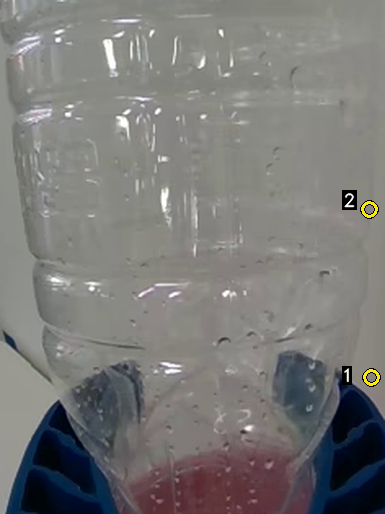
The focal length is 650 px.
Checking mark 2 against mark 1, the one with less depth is mark 2.
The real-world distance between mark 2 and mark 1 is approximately 3.6 inches.
